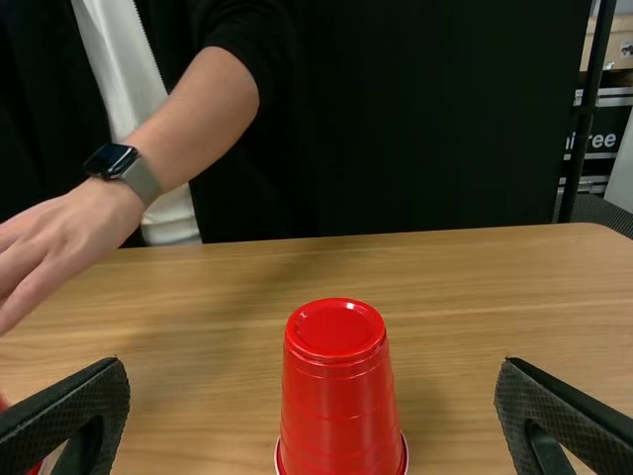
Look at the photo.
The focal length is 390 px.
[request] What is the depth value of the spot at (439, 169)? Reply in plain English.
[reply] Roughly 730 mm from the viewpoint.
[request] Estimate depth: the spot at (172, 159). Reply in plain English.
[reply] It's roughly 371 mm from the lens.
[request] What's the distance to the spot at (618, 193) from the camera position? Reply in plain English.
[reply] About 2031 mm from the camera.
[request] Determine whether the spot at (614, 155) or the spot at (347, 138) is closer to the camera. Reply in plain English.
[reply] Closer: the spot at (347, 138)
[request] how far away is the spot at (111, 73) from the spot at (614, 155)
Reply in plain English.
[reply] They're about 2459 mm apart.
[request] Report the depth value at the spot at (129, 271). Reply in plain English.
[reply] I'd estimate 580 mm.
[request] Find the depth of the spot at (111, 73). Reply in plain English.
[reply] Its depth is about 528 mm.
